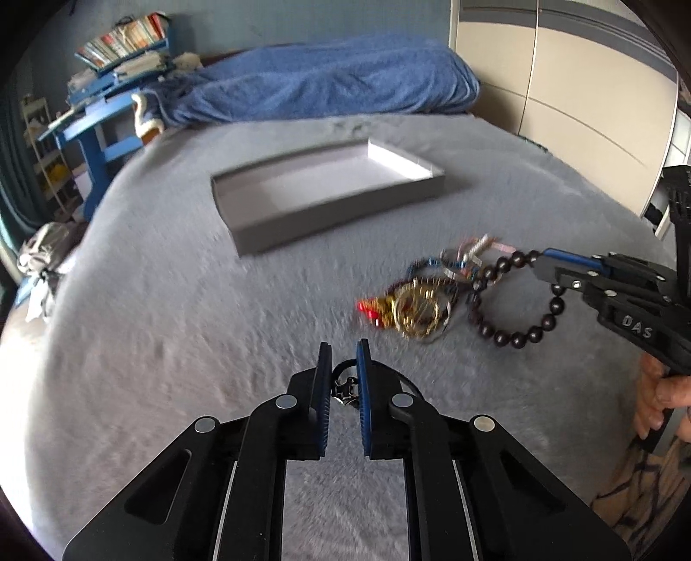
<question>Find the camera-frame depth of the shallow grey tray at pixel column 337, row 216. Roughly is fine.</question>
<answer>11 inches.</answer>
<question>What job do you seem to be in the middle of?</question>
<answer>Sorting bracelets, perhaps into a box</answer>
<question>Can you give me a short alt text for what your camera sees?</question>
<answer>Two grippers over a bed with a grey cover, with a pile of bracelets and an open box on it.</answer>
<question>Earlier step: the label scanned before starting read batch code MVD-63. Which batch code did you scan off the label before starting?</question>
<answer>Batch code MVD-63</answer>
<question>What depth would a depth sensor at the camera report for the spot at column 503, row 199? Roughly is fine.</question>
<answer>14 inches.</answer>
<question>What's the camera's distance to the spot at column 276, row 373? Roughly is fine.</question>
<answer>7 inches.</answer>
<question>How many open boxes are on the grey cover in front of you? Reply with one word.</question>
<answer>One</answer>
